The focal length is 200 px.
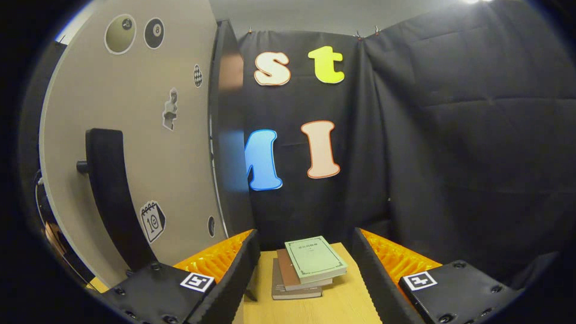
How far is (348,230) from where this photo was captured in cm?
87.7

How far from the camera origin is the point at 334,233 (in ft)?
2.885

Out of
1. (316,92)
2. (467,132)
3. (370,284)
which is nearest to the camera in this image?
(370,284)

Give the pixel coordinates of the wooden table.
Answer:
[310, 323]

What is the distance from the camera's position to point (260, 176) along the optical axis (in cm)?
80.2

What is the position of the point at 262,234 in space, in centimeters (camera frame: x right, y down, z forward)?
(-11.8, 37.1, 80.8)

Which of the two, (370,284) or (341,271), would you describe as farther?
(341,271)

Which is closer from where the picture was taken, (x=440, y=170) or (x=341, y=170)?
(x=440, y=170)

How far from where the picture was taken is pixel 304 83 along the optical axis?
853mm

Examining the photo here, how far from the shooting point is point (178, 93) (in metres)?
0.237

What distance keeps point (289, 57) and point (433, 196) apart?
98.1cm

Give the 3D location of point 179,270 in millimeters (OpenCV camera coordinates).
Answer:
(-56, 62, 71)

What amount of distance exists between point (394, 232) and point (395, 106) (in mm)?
675

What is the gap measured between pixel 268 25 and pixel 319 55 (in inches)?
14.67

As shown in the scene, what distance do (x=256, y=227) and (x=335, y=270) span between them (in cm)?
42.3

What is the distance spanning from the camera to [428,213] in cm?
59.9

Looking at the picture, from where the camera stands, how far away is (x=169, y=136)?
0.221 metres

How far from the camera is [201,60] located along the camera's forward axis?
29.7 cm
